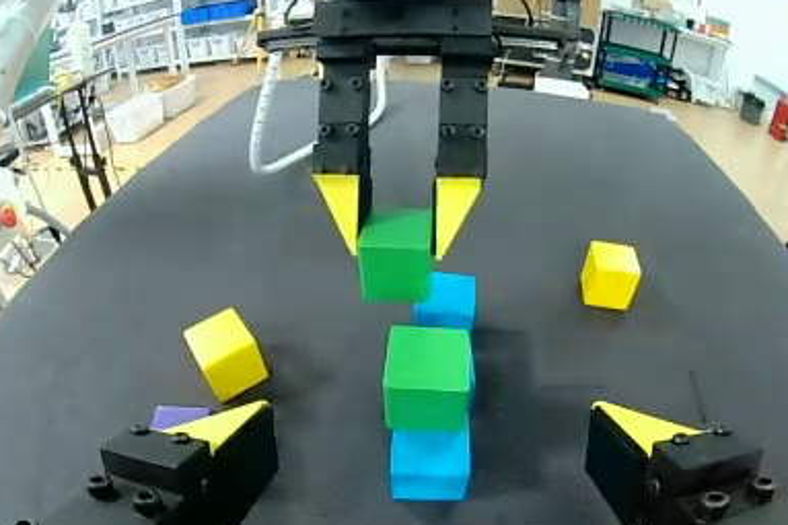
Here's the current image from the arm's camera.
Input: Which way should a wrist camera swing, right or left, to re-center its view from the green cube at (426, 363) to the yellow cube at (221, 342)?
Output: left
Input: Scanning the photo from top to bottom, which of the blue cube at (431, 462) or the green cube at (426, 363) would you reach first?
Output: the green cube
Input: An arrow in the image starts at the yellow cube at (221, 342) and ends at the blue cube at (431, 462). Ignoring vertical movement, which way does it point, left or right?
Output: right
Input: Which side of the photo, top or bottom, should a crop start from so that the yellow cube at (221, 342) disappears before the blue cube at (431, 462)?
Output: top
